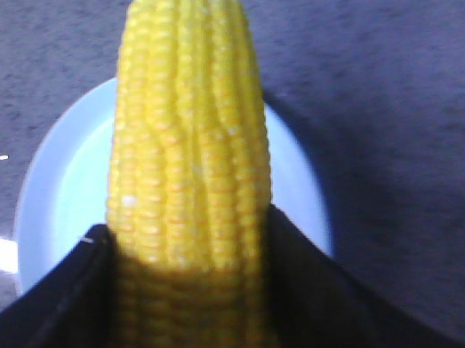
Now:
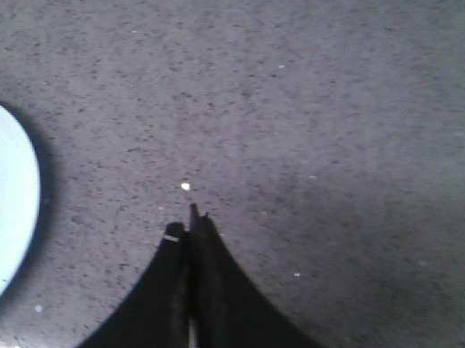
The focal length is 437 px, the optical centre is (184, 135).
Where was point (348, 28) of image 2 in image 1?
out of view
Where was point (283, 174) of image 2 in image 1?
out of view
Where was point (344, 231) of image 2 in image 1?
out of view
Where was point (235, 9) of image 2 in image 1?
out of view
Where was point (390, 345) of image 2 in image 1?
out of view
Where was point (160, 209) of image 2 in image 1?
out of view
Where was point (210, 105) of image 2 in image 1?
out of view
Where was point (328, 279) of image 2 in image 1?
out of view
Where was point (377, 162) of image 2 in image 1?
out of view
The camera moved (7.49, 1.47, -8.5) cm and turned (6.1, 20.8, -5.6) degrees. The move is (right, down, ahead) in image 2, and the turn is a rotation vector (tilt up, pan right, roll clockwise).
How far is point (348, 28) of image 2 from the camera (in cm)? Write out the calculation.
In image 1: out of view, so can't triangulate
Depth by eye ≈ 33.0 cm
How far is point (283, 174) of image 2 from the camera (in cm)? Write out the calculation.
In image 1: out of view, so can't triangulate
Depth by eye ≈ 29.2 cm
